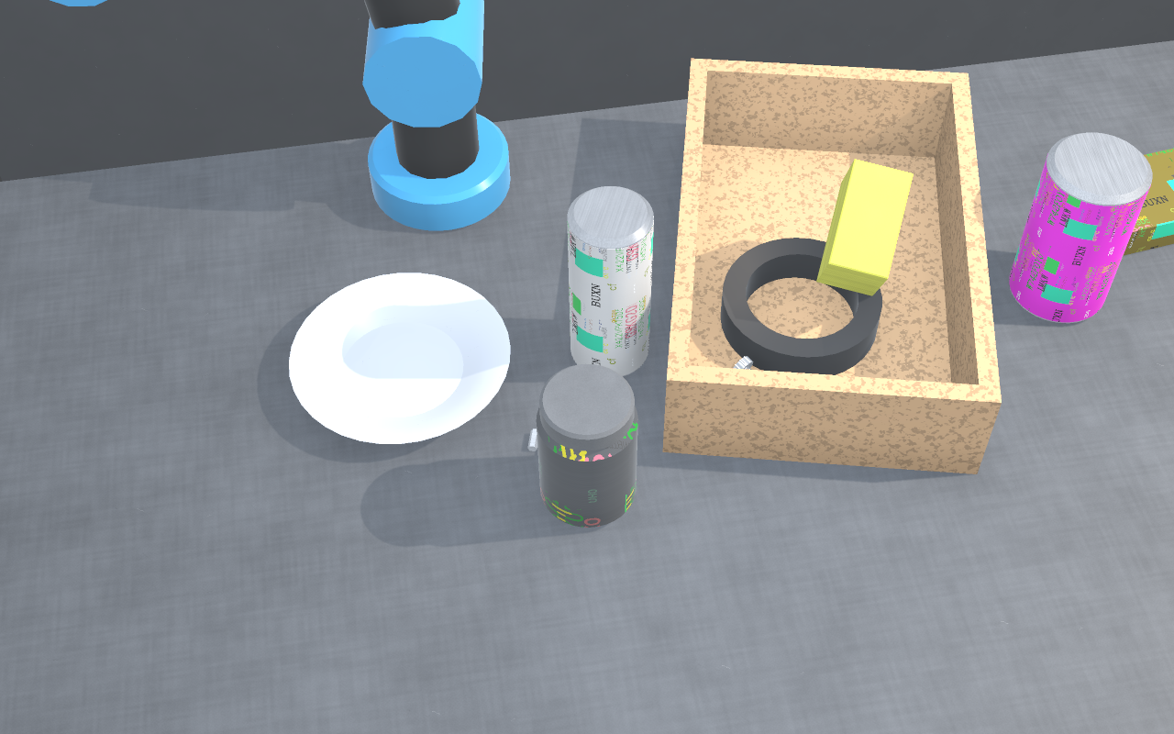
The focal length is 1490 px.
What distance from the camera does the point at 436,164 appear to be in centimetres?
106.0

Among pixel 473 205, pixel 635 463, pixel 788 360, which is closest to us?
pixel 635 463

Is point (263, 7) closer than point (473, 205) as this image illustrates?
No

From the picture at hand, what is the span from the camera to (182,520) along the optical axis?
93.2 centimetres

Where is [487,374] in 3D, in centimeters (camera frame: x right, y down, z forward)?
(-6.6, 0.5, 98.5)

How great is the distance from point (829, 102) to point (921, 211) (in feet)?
0.34

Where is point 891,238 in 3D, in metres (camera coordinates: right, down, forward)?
(0.194, -0.082, 0.952)

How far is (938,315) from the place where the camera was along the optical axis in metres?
1.03

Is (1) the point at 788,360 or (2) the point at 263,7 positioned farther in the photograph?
(2) the point at 263,7

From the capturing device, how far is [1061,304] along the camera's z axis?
1.01 metres

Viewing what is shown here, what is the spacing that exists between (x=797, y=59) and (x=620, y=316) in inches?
29.47

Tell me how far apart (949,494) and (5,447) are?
60.7cm

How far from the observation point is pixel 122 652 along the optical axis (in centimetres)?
87.4

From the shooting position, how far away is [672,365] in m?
0.91

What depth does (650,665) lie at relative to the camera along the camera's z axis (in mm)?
866

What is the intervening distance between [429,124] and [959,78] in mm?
382

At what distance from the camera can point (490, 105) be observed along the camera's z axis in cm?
158.0

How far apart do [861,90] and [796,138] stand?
0.213 feet

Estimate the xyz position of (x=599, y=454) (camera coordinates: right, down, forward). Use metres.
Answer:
(0.007, 0.051, 0.864)

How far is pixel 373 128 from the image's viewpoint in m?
1.58

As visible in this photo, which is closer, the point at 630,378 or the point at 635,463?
the point at 635,463

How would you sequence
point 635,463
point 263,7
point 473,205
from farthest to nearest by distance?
point 263,7 > point 473,205 > point 635,463

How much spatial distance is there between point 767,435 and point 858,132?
294 millimetres
